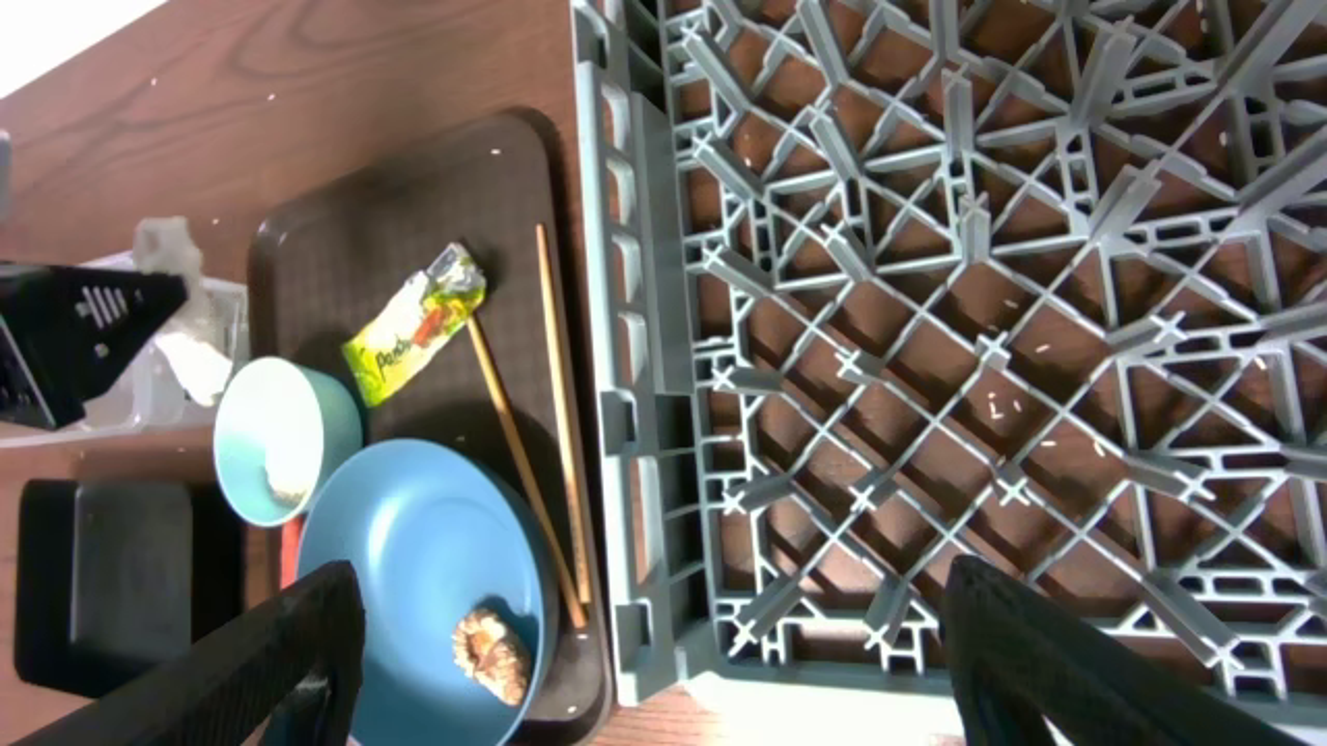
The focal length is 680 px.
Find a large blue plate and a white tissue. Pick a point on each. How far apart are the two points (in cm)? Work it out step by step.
Large blue plate: at (436, 535), depth ≈ 46.0 cm
White tissue: at (191, 338), depth ≈ 36.7 cm
Difference in the image plane ≈ 16.7 cm
Depth difference = 46.0 - 36.7 = 9.3 cm
Straight-line distance = √(difference in the image plane² + depth difference²) = √(16.7² + 9.3²) = 19.1 cm
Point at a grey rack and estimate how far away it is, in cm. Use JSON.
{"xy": [998, 123], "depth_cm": 32.4}
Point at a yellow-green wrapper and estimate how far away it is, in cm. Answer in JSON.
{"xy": [436, 301], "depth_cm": 46.1}
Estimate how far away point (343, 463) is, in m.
0.436
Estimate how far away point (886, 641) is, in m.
0.270
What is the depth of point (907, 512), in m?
0.339
